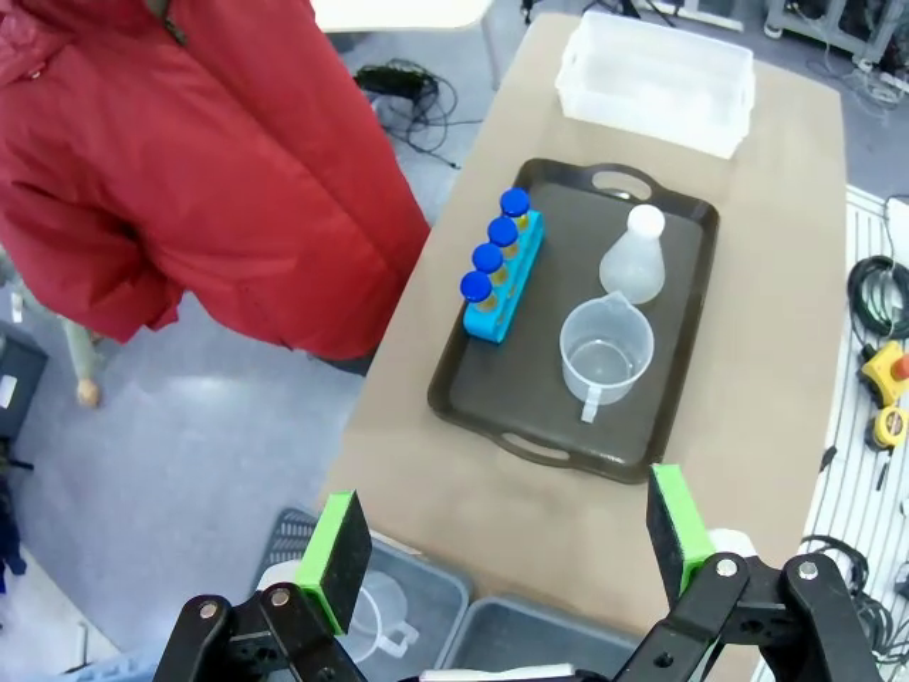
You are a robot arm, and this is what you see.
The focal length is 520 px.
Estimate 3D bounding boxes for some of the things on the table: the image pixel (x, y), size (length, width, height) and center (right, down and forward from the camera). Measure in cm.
clear plastic container: [605, 344]; [10.8, 10.7, 11.9]; [16.6, 2.2, 55.8] cm

